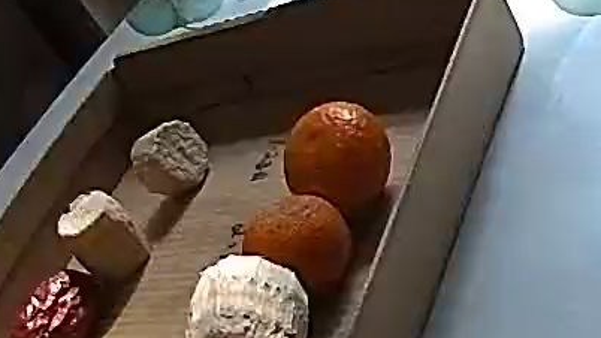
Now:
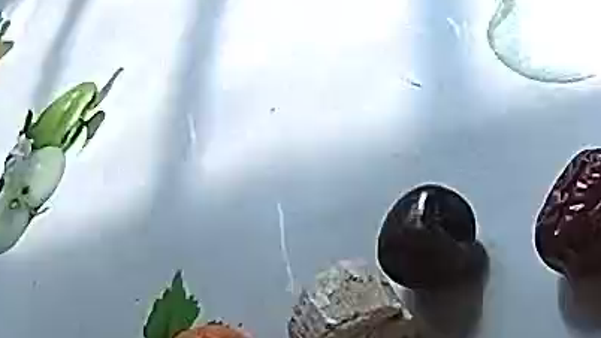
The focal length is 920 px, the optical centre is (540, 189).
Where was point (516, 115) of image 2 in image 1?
out of view
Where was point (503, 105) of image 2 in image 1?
out of view
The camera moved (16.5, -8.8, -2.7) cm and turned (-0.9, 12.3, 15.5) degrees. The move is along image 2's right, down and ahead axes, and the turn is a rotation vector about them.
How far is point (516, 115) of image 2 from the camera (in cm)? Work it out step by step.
Same point in image 1: out of view, so can't triangulate
Depth ≈ 26.1 cm
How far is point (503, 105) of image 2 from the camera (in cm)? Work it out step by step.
Same point in image 1: out of view, so can't triangulate
Depth ≈ 26.6 cm
